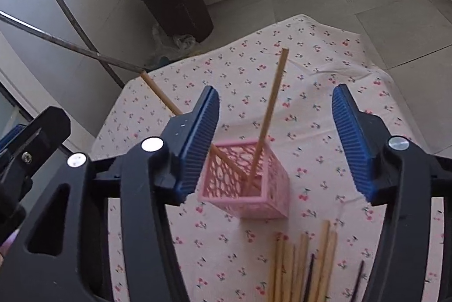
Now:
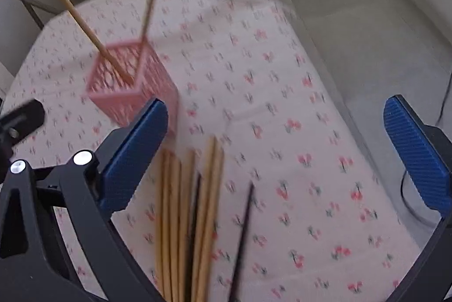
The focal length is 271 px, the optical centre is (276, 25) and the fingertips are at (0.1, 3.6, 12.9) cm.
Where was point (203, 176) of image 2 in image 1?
[316, 256]
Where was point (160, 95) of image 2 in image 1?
[278, 190]
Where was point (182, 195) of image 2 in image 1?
[296, 274]
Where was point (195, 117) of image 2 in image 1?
[307, 201]
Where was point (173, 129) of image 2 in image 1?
[285, 214]
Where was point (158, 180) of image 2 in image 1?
[271, 261]
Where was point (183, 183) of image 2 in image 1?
[297, 263]
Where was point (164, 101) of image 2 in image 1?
[280, 193]
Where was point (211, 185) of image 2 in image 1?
[324, 263]
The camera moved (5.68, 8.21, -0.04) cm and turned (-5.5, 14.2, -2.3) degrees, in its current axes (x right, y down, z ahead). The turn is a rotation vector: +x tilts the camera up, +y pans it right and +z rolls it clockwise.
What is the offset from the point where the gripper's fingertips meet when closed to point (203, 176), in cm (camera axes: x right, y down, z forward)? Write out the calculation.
Match in image 1: (316, 256)
Lens distortion: too large to triangulate
Estimated depth: about 25.3 cm
Right of the camera: about -7.9 cm
Down from the camera: about 16.4 cm
Offset = (right, down, depth) - fingertips = (-7.9, 16.4, 25.3) - (0.1, 3.6, 12.9) = (-8.0, 12.8, 12.4) cm
Between the fingers? no
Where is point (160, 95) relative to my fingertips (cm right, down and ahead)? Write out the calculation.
Match in image 1: (278, 190)
Lens distortion: too large to triangulate
Estimated depth: about 27.5 cm
Right of the camera: about -12.9 cm
Down from the camera: about 7.7 cm
Offset = (right, down, depth) - fingertips = (-12.9, 7.7, 27.5) - (0.1, 3.6, 12.9) = (-13.0, 4.1, 14.6) cm
Between the fingers? no
